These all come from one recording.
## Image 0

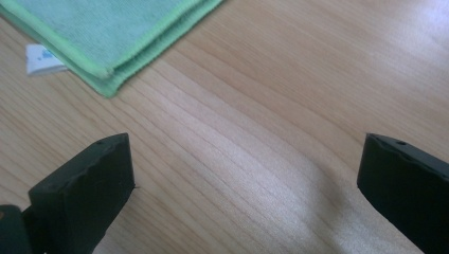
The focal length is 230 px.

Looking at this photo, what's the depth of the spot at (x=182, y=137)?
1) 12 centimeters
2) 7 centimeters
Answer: 1
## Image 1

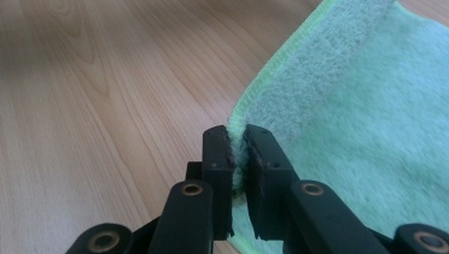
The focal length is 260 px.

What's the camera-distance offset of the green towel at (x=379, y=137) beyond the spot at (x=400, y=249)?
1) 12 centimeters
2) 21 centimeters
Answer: 1
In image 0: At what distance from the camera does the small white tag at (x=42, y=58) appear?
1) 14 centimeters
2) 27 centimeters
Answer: 1
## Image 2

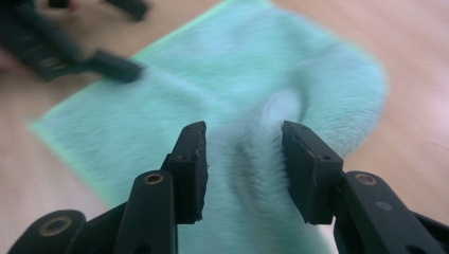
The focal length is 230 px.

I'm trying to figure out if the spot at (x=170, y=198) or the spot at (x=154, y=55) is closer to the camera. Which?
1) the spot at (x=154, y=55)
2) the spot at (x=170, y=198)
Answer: 2
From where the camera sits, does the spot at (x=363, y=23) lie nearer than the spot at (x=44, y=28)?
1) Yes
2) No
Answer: 2
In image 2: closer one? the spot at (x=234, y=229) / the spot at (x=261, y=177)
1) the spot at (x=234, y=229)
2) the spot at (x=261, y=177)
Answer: 2
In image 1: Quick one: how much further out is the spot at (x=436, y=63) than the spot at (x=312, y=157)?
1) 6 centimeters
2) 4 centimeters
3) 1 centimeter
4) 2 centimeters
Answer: 2
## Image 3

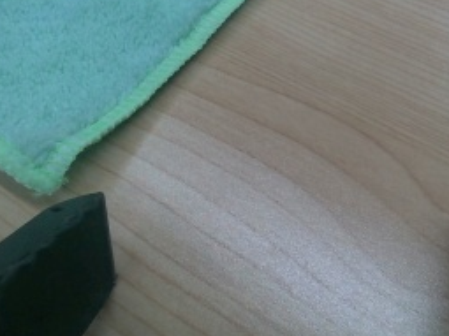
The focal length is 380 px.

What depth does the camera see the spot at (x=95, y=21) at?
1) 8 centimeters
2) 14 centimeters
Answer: 2
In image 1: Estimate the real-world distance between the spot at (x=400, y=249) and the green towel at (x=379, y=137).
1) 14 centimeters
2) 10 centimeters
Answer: 1
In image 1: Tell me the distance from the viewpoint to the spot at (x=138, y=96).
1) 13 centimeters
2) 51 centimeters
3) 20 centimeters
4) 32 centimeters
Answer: 3
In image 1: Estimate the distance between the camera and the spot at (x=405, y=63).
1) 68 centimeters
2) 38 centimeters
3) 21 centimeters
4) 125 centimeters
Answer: 3
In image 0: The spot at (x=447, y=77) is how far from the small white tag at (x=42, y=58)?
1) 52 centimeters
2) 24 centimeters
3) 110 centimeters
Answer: 2
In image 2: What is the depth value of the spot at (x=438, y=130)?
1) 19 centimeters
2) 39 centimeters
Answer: 1
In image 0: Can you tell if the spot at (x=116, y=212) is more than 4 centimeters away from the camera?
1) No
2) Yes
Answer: 2
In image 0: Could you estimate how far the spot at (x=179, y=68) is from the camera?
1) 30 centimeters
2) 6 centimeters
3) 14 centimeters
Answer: 3
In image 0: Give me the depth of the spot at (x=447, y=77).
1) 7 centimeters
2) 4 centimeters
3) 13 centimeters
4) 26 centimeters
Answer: 3
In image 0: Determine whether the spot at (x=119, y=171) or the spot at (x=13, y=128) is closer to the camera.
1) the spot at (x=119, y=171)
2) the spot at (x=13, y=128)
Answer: 1
